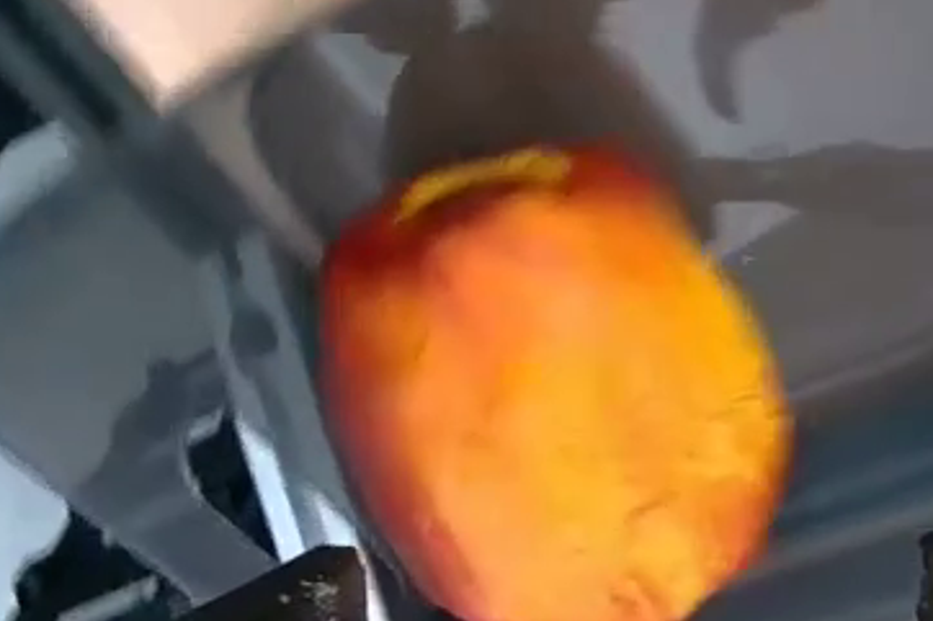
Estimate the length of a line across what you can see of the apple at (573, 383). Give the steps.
True size ≈ 6.7 cm
Edges: (374, 517), (728, 281)
Size in pixels = √((728 − 374)² + (517 − 281)²) = 425 px
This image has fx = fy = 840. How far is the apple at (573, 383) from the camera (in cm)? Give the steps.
Depth = focal length × true size ÷ size in pixels = 840 × 6.7 ÷ 425 = 13.2 cm
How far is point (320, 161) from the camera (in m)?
0.16
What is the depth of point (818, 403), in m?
0.21
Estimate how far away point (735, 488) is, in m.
0.13
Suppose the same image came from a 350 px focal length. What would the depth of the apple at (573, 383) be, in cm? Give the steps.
Depth = focal length × true size ÷ size in pixels = 350 × 6.7 ÷ 425 = 5.5 cm
